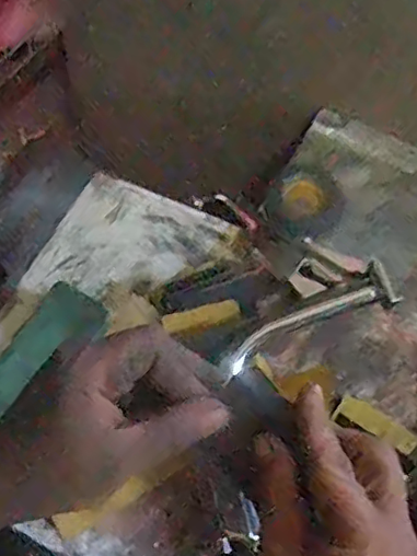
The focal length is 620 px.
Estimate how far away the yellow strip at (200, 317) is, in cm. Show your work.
Opposite edges: (163, 327), (240, 307)
True size ≈ 7.1 cm
Size in pixels = √((240 − 163)² + (327 − 307)²) = 80 px
Distance from the camera = focal length × true size ÷ size in pixels = 620 × 7.1 ÷ 80 = 55.0 cm
